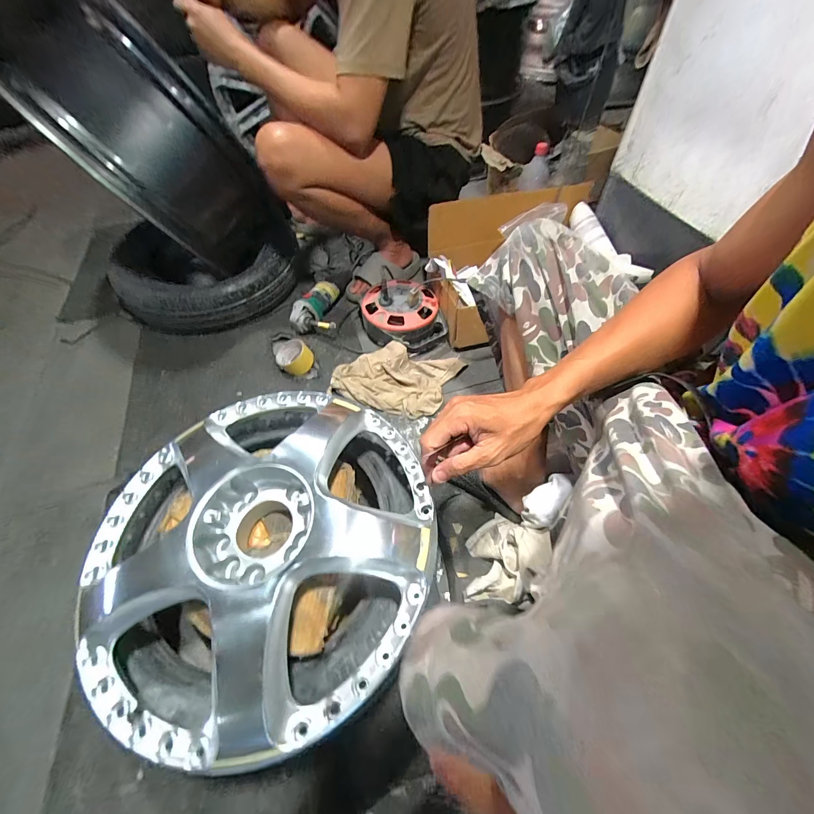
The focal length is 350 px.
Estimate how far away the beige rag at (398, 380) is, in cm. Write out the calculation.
Endpoints: (332, 372), (443, 398)
Real size ~ 28.3 cm
Size in pixels = sqrt((443 - 332)**2 + (398 - 372)**2) = 114 px
Distance = focal length * real size / size in pixels = 350 * 28.3 / 114 = 86.9 cm
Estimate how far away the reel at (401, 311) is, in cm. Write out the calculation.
Endpoints: (360, 310), (439, 310)
Real size ~ 21.3 cm
Size in pixels = 439 - 360 = 79 px
Distance = focal length * real size / size in pixels = 350 * 21.3 / 79 = 94.4 cm
